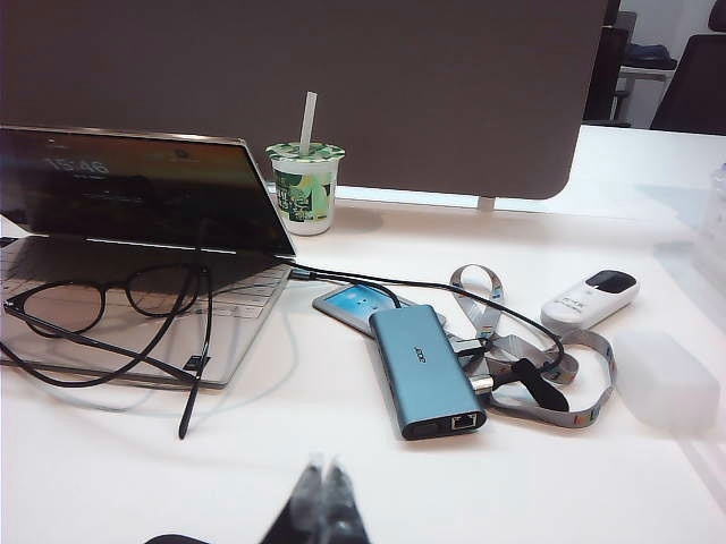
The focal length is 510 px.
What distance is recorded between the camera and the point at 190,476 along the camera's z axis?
29.6 centimetres

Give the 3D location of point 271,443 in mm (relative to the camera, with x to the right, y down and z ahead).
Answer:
(-61, 108, 321)

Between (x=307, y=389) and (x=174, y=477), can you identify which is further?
(x=307, y=389)

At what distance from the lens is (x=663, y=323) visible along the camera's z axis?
0.48 meters

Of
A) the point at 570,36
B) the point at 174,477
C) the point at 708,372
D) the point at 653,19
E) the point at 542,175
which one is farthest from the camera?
the point at 653,19

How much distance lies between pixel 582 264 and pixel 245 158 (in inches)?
15.72

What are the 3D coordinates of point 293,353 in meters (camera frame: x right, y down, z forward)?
(-0.060, 0.065, 0.406)

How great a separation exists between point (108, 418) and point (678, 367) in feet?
1.27

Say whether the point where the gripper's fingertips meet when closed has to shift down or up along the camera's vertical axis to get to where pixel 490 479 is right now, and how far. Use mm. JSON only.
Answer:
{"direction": "down", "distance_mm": 86}

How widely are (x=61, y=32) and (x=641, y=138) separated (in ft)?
3.99

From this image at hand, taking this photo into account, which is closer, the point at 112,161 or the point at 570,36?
the point at 112,161

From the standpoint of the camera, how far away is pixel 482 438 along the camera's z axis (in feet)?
1.09

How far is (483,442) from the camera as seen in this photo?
0.33m

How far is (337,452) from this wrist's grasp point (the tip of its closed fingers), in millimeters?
234

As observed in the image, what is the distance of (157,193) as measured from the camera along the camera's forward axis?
0.44 metres

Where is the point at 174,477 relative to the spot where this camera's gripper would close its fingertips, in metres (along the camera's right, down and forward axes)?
(-0.102, 0.081, 0.199)

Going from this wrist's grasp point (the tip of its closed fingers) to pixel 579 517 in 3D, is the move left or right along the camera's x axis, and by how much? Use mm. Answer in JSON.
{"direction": "right", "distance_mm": 124}

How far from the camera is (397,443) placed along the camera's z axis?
32.6 centimetres

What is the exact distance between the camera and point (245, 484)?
29.3 cm

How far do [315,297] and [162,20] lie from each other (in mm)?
423

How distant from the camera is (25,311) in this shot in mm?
430

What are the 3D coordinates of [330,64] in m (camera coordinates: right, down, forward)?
(-0.049, -0.259, 0.650)

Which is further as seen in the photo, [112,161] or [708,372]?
[112,161]

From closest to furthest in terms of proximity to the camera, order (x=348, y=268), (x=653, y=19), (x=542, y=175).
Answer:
(x=348, y=268)
(x=542, y=175)
(x=653, y=19)

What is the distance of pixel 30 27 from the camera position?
2.178 ft

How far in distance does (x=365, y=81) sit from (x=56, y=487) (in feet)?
1.79

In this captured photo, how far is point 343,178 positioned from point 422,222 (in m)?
0.13
